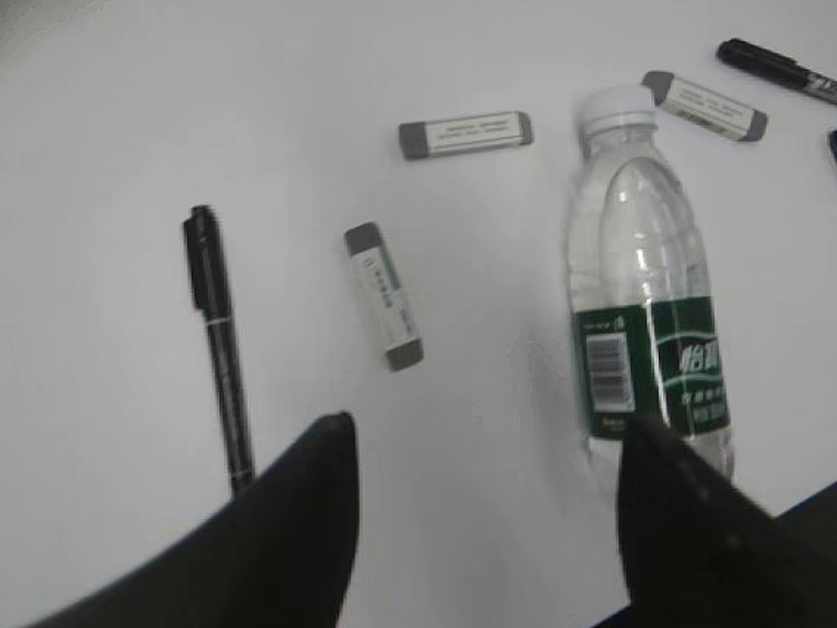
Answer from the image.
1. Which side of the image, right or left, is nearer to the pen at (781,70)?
Right
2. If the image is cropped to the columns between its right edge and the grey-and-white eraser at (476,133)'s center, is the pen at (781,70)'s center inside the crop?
Yes
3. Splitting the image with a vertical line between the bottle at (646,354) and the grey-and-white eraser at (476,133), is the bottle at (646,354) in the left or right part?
Right
